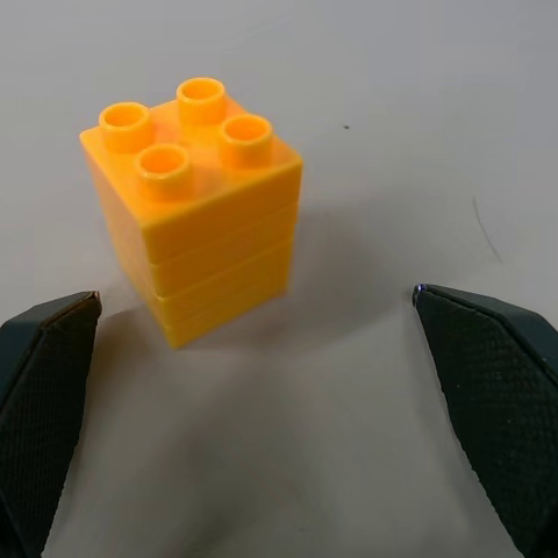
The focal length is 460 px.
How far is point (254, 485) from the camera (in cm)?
8.4
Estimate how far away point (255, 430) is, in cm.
9.1
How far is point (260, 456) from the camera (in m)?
0.088
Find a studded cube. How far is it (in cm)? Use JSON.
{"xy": [193, 209], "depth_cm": 7.7}
